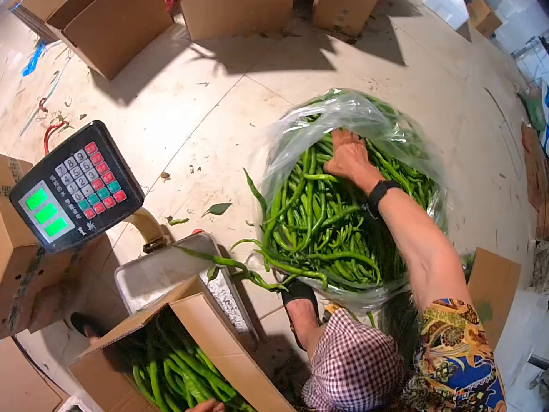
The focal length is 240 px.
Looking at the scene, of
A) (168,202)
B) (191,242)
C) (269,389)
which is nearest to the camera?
(269,389)

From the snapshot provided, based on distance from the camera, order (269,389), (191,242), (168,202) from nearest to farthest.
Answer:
(269,389)
(191,242)
(168,202)

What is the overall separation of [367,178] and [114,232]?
68.1 cm

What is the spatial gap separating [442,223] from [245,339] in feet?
1.857

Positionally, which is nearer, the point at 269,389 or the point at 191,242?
the point at 269,389

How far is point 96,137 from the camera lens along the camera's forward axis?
241 millimetres

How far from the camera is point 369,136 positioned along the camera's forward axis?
0.506 meters

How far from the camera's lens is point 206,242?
53.2 centimetres

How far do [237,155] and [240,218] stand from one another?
177 mm

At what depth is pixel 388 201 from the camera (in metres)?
0.336

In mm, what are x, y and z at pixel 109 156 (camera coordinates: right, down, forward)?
(-225, -72, 262)

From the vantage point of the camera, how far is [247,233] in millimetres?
624

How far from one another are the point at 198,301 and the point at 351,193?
1.234ft

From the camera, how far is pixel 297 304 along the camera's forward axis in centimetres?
58.2

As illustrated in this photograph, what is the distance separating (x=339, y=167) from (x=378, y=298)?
378mm

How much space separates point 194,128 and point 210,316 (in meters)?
0.540

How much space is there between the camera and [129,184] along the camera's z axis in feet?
0.962

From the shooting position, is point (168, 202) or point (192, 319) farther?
point (168, 202)

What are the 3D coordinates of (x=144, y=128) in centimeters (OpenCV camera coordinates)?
(-38.9, -24.2, 61.5)

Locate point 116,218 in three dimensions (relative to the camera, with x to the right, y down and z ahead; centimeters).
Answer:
(-24.5, 1.8, 30.7)

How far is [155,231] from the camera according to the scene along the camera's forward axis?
0.553 m

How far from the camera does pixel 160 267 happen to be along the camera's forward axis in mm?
507
